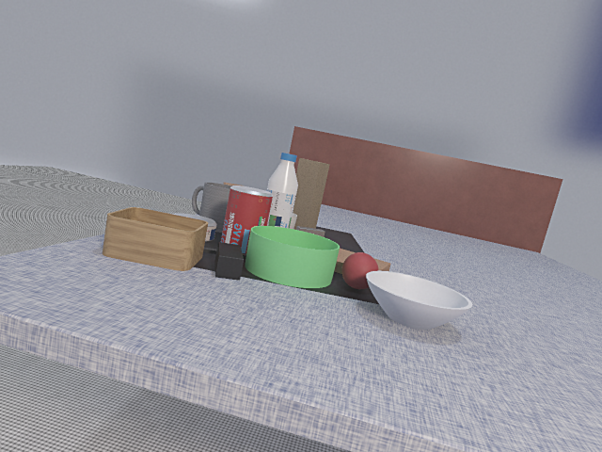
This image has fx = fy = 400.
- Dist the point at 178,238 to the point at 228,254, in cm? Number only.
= 6.9
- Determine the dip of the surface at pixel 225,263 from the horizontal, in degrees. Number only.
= 90
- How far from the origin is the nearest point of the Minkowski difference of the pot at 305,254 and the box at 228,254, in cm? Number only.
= 1.2
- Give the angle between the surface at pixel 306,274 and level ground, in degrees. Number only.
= 89
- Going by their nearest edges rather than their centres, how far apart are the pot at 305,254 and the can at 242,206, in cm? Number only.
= 1.1
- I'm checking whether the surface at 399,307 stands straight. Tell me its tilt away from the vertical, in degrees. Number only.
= 39
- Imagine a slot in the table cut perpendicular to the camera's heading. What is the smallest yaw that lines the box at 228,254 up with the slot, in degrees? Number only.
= 78
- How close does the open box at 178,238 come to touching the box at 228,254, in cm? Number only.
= 2.0
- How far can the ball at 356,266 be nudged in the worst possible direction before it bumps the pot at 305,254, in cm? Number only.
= 1.0
